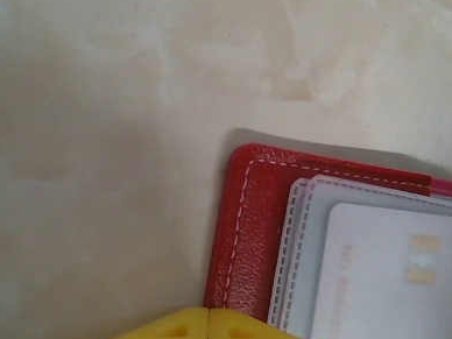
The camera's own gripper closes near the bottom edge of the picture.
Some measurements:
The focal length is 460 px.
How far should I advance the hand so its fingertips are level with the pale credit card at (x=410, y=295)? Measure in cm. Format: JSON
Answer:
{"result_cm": 1.5}
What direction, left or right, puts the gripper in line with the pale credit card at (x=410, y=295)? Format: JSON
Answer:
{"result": "right"}
